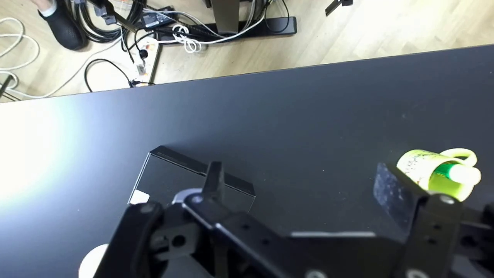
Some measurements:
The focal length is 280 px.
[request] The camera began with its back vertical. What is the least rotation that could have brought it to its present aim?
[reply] approximately 82°
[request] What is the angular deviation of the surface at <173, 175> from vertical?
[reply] approximately 89°
